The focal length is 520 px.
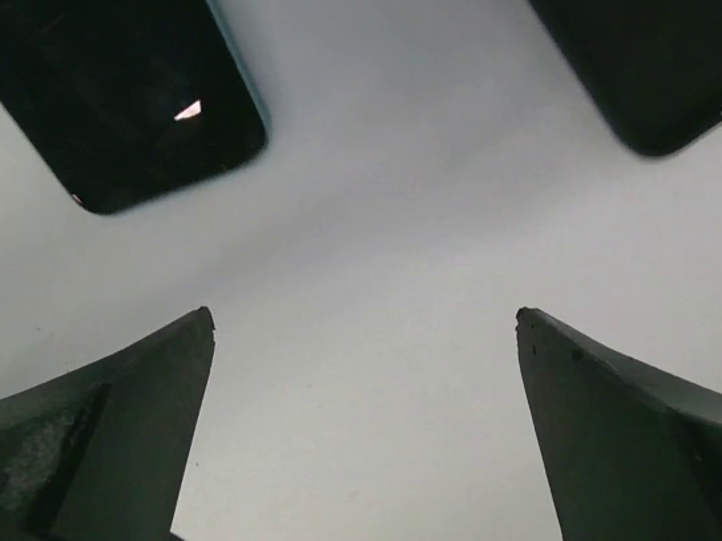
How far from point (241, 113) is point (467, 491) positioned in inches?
9.20

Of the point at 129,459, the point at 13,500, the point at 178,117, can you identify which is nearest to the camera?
the point at 13,500

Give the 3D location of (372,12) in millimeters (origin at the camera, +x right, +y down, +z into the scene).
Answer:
(4, -77, 152)

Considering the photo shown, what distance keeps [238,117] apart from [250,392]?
0.127m

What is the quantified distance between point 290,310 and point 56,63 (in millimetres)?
114

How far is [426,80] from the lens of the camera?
164mm

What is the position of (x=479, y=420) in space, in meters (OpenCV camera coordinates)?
(0.058, 0.074, 0.256)

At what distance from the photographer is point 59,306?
0.660 feet

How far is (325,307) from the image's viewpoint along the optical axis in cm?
21.1

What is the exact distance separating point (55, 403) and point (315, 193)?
11.6cm

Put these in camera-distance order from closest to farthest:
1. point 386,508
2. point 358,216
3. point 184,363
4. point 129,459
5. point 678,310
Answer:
1. point 129,459
2. point 184,363
3. point 358,216
4. point 678,310
5. point 386,508

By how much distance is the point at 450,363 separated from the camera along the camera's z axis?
234 mm

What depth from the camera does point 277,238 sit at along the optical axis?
192 mm

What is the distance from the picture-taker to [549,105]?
0.172m

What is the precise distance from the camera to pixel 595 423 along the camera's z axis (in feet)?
0.321

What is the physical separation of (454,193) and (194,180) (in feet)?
0.296

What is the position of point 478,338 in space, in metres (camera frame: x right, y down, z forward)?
(0.051, 0.029, 0.226)

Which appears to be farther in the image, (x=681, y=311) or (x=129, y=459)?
(x=681, y=311)

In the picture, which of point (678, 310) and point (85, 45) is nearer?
point (85, 45)

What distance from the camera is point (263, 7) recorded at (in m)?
0.149

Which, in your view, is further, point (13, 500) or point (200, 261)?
point (200, 261)

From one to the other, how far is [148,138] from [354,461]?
18.5 centimetres

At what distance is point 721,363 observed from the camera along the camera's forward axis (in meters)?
0.248
